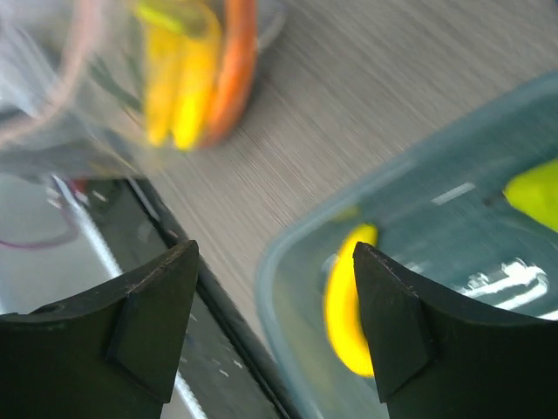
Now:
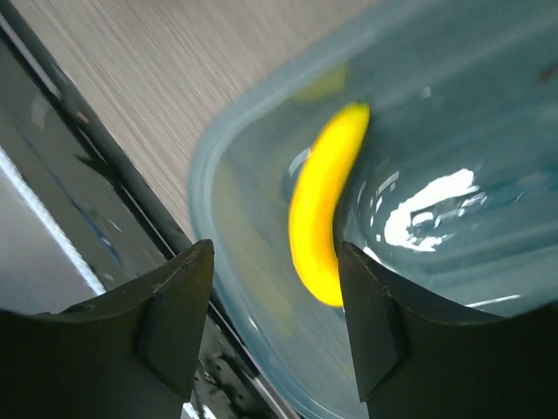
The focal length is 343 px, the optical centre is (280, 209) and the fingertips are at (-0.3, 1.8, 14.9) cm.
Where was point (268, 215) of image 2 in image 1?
[309, 303]
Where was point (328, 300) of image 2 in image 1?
[358, 370]
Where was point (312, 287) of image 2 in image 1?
[345, 358]
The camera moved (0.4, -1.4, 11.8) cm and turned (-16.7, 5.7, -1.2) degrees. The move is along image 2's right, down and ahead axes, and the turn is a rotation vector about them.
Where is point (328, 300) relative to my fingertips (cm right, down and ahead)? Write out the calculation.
Match in image 1: (358, 370)
Lens distortion: small
With the camera's turn undone = (358, 370) rotated by (16.7, -5.7, 1.2) degrees = (316, 259)
Shift in y = 259 - 300 = -41 px
Pixels from centre = 259 - 209 = 50 px
Depth = (focal length * move down - pixels from centre * move ahead) / shift = (343 * (-1.4) - 50 * 11.8) / (-41) = (-480.2 - 590) / (-41) = -1070.2 / (-41) = 26.1 cm
Right of the camera = (x - centre x) * depth / focal length = (328 - 280) * 26.1 / 343 = 3.7 cm
Down from the camera = (y - centre y) * depth / focal length = (300 - 209) * 26.1 / 343 = 6.9 cm
From the fingertips = (right, down, depth) - fingertips = (3.7, 6.9, 26.1) - (-0.3, 1.8, 14.9) = (4.0, 5.1, 11.2) cm
Between the fingers? no
